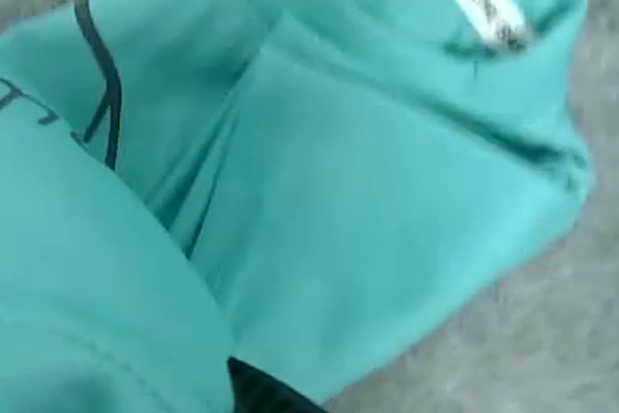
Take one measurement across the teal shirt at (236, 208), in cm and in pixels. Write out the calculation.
True size: about 14.1 cm
Edges: (8, 30), (409, 343)
Apparent size = sqrt((409 - 8)^2 + (343 - 30)^2) = 509 px
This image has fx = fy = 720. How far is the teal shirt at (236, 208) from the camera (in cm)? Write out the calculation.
Distance = focal length * true size / apparent size = 720 * 14.1 / 509 = 19.9 cm
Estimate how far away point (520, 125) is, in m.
0.189
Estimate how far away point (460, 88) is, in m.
0.187
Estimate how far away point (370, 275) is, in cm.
19.3
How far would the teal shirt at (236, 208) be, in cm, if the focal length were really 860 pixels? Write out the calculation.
Distance = focal length * true size / apparent size = 860 * 14.1 / 509 = 23.8 cm
